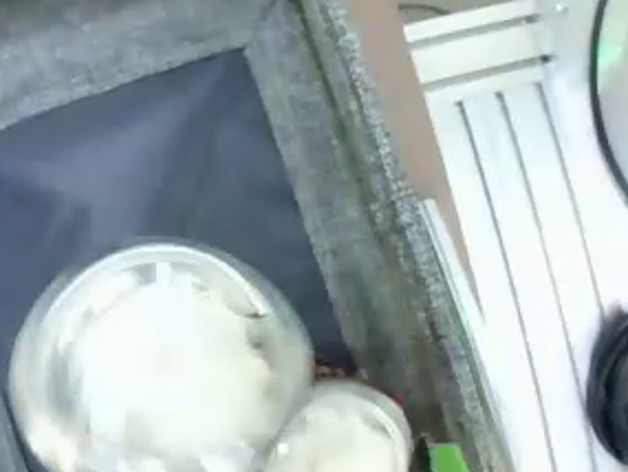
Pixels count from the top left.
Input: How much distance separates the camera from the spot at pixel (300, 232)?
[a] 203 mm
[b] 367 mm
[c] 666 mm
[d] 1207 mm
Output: [b] 367 mm
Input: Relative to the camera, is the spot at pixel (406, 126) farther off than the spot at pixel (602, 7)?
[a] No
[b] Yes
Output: [a] No
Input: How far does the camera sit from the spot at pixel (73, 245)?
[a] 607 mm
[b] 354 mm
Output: [b] 354 mm
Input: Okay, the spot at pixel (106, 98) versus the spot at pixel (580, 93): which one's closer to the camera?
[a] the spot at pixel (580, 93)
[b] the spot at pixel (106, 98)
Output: [b] the spot at pixel (106, 98)
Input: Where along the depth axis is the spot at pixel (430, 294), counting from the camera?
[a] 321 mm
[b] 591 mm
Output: [a] 321 mm
